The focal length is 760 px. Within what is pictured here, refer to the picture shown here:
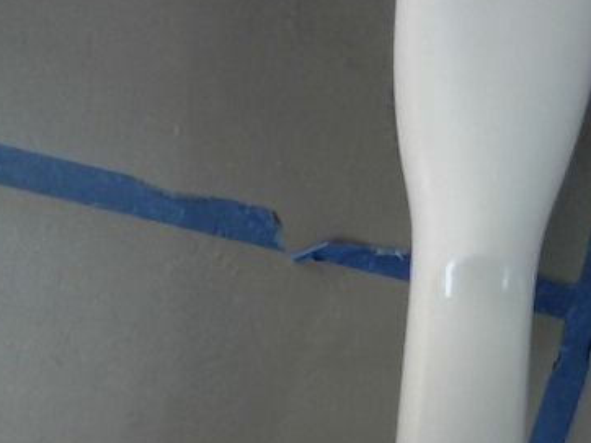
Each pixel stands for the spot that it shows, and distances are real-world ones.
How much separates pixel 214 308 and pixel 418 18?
96 millimetres

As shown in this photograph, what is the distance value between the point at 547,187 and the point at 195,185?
0.092 metres

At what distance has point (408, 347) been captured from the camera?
14.0cm

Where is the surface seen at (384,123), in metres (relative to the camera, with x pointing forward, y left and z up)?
(0.189, -0.022, 0.024)

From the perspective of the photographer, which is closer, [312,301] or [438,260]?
[438,260]

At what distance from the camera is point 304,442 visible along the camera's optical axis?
0.205m

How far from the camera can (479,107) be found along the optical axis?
0.443ft

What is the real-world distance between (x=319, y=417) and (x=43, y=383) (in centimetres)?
7.4

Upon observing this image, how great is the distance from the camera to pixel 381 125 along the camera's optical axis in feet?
0.622

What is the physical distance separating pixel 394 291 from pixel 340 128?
0.145 feet

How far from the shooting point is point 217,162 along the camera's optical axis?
194 millimetres

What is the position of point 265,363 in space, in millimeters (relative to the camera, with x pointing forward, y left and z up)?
(202, 8, -38)

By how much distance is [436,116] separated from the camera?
0.138 m

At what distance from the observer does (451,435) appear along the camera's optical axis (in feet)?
0.433

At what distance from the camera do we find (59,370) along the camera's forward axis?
0.206 meters

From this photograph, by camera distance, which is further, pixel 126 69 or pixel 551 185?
pixel 126 69

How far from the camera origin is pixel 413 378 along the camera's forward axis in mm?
137

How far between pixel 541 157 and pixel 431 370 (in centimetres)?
4.4

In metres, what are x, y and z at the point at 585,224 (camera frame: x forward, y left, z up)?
(0.189, -0.074, -0.001)

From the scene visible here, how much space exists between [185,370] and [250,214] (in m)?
0.046
